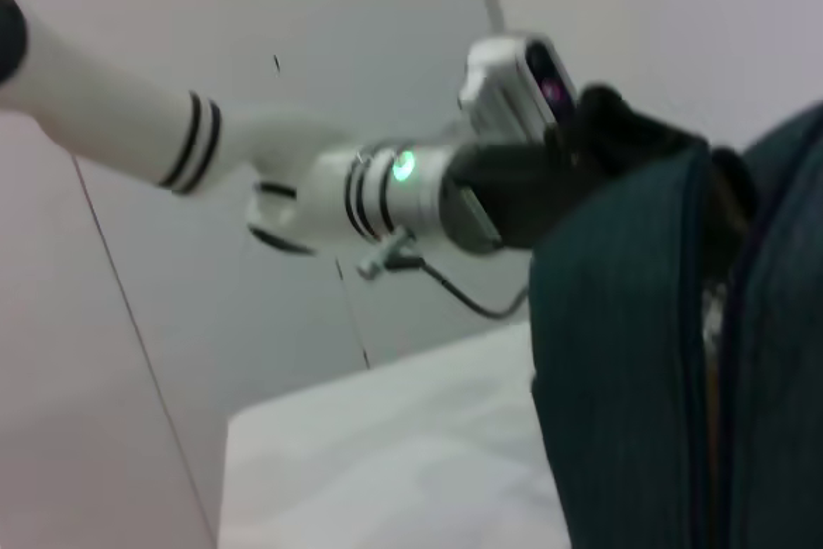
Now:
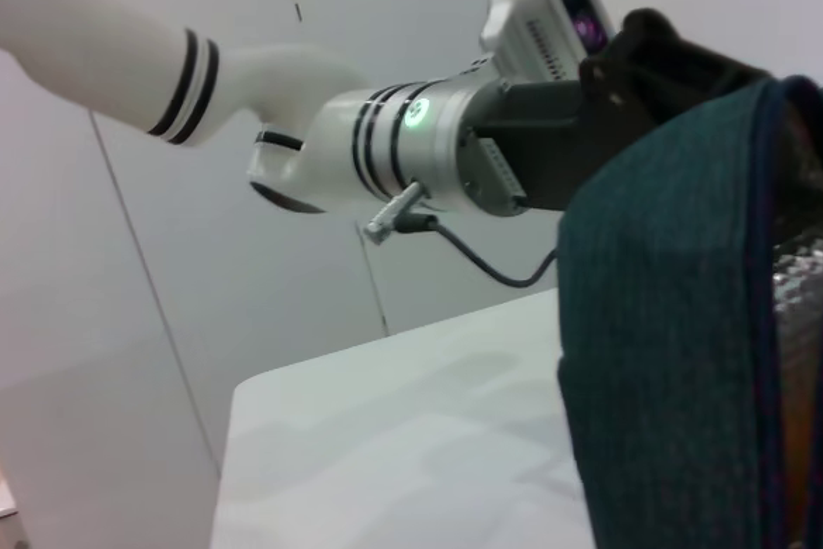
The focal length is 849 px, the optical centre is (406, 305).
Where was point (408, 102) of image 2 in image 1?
[395, 156]
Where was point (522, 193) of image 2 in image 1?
[498, 236]
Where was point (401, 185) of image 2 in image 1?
[390, 229]
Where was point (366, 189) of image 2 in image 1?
[357, 232]
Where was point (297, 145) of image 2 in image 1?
[292, 194]
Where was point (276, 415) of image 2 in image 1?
[272, 444]
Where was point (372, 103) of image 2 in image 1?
[362, 157]
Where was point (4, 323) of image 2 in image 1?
out of view
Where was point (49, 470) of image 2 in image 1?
[35, 512]
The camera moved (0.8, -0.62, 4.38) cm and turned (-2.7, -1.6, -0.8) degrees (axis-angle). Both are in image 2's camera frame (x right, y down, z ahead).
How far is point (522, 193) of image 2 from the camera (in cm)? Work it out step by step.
Same point in image 1: (498, 236)
Lens distortion: small
Without the rotation = (498, 236) rotated by (2.7, 1.6, 0.8) degrees = (524, 197)
Disparity in y = 197 - 193 = 4 px, too small to triangulate
Estimated depth ≈ 36.7 cm
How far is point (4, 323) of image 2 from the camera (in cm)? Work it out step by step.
Same point in image 1: out of view, so can't triangulate
Estimated depth ≈ 148.8 cm
